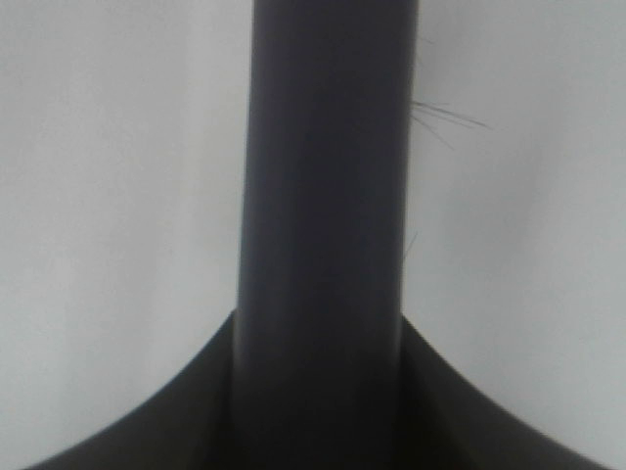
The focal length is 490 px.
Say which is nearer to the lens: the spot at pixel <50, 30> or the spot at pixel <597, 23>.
the spot at pixel <50, 30>
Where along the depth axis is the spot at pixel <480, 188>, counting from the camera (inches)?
~9.9in
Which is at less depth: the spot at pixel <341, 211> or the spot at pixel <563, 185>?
the spot at pixel <341, 211>
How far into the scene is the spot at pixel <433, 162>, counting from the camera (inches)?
~9.6in
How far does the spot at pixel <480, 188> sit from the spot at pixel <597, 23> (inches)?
~3.8in
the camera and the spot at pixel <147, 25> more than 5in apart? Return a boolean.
true
